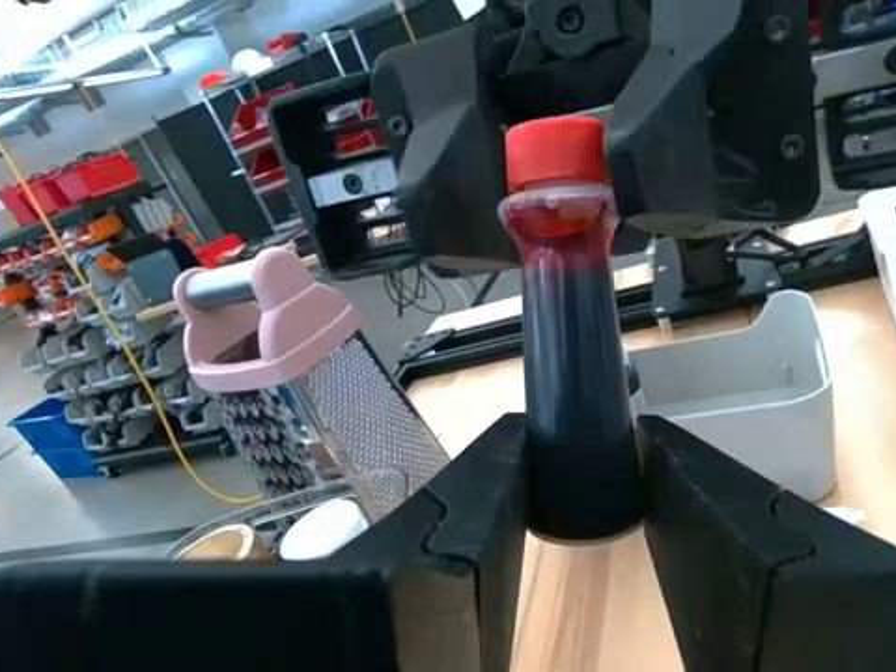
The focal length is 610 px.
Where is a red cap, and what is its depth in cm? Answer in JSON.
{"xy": [555, 154], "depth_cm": 9.8}
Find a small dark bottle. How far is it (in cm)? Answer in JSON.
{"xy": [577, 374], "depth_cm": 9.7}
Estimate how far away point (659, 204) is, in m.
0.10
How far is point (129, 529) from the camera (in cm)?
252.0
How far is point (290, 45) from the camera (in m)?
4.46
